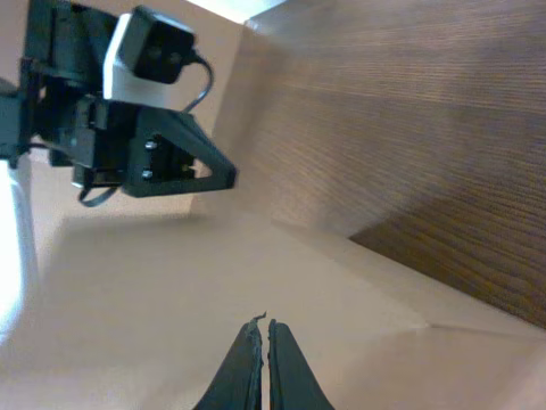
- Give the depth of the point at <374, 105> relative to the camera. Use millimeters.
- Roughly 348 millimeters.
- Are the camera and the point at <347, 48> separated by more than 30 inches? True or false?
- False
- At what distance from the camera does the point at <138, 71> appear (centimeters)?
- Around 25.4 centimeters.
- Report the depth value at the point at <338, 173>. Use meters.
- Approximately 0.378 meters.
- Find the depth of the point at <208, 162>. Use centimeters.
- I'd say 24.8 centimeters.
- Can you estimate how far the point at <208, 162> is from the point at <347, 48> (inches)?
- Roughly 10.1 inches.
